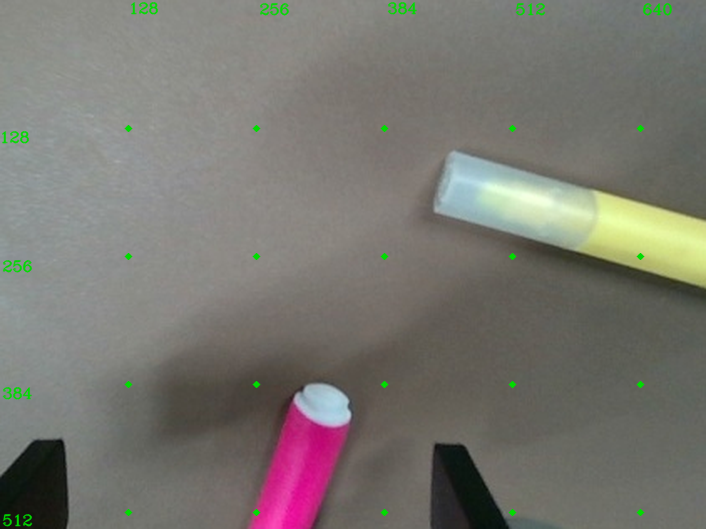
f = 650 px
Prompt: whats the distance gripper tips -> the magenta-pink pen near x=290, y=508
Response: 0.018 metres

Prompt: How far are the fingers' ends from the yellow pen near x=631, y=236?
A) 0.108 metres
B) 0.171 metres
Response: A

